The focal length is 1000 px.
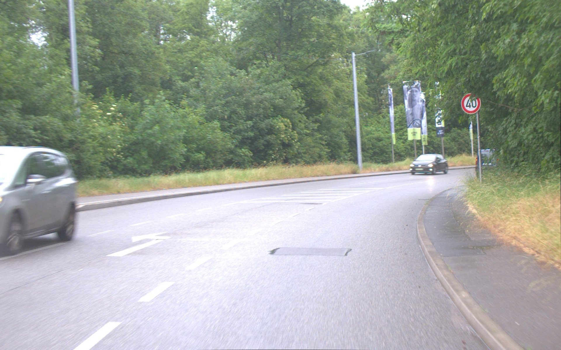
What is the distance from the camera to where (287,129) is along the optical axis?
66.5 metres

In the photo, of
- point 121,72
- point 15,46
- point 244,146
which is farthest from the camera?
point 244,146

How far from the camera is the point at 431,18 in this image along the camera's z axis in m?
25.2

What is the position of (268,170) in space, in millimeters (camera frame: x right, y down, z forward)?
(-610, -80, 59249)

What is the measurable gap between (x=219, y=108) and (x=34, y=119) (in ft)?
86.5

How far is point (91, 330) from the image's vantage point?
28.9ft

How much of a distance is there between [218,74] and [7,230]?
48.5 meters

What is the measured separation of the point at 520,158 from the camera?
32216 millimetres

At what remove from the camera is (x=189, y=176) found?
48120mm

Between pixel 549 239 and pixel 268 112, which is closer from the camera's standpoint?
pixel 549 239

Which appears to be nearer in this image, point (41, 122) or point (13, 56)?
point (13, 56)

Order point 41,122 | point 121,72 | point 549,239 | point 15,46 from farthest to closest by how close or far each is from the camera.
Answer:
point 121,72 > point 15,46 > point 41,122 > point 549,239

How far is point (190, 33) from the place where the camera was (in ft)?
251

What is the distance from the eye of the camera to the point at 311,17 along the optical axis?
77.5 metres

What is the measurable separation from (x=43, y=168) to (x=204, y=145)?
4161 centimetres

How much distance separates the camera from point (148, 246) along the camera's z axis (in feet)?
55.5

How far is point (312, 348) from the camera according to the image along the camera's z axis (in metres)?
8.13

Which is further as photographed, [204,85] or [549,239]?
[204,85]

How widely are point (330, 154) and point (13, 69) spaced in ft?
144

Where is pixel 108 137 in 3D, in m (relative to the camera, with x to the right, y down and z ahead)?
(-7.30, -1.46, 43.01)

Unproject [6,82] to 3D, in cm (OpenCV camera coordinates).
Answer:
(-940, -305, 3458)

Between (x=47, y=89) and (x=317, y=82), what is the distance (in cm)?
4102

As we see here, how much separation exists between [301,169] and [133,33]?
45.1ft
